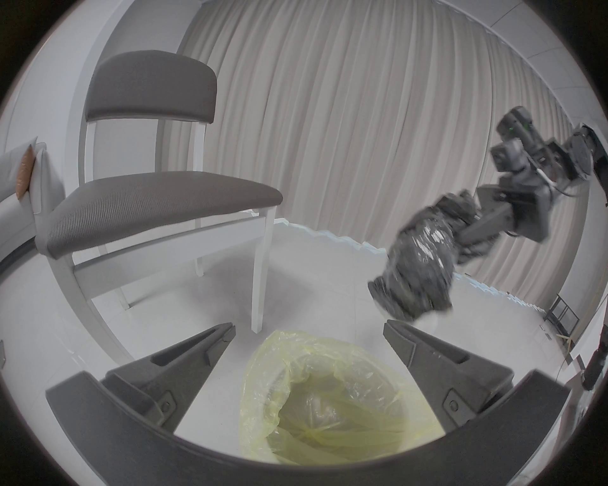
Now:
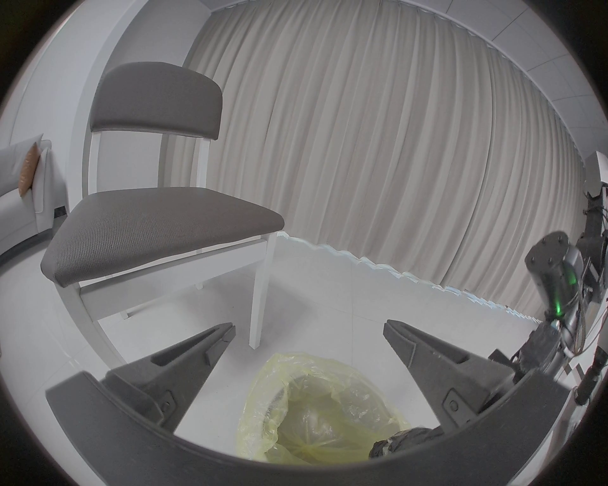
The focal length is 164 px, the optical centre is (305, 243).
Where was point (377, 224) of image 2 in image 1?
[378, 208]
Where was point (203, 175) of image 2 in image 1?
[199, 159]
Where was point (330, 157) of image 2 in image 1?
[328, 141]
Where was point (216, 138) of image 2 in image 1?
[211, 121]
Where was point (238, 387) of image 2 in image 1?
[241, 371]
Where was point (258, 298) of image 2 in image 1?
[259, 278]
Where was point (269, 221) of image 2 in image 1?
[267, 195]
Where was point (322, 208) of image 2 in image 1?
[322, 192]
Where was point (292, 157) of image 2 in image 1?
[290, 142]
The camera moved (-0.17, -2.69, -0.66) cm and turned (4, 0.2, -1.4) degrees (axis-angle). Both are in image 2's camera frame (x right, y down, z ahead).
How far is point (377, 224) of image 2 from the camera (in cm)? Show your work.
In image 1: (378, 208)
Lens distortion: small
With the camera's turn undone = (378, 208) rotated by (-4, -0.2, 1.4) degrees = (377, 222)
Disparity in y = 222 - 224 = -2 px, too small to triangulate
Estimated depth ≈ 125.9 cm
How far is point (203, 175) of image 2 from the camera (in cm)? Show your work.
In image 1: (199, 159)
Lens distortion: too large to triangulate
Estimated depth ≈ 46.9 cm
